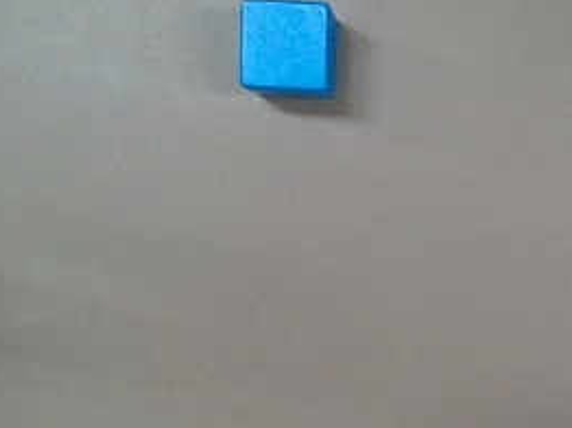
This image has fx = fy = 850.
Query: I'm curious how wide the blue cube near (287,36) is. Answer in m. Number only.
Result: 0.052
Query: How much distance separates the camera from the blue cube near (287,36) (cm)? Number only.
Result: 46.8
